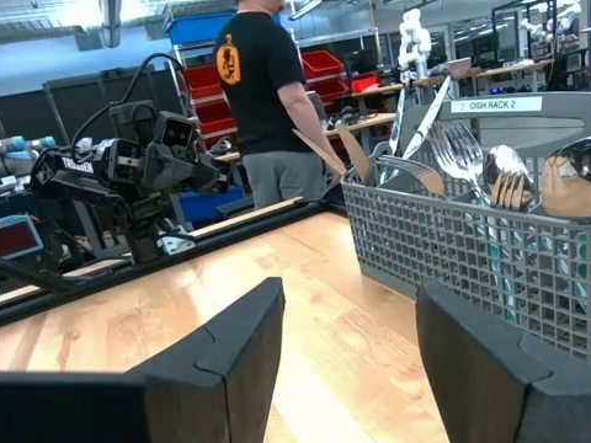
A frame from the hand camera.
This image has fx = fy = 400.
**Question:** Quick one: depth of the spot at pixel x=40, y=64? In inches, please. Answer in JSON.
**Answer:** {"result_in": 167.5}

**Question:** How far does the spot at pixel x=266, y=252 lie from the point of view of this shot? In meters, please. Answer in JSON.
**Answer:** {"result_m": 0.705}

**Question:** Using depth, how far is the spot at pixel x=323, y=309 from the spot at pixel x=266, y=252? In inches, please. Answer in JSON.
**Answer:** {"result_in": 9.6}

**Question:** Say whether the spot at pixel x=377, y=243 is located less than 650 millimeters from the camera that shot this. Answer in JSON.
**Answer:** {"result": true}

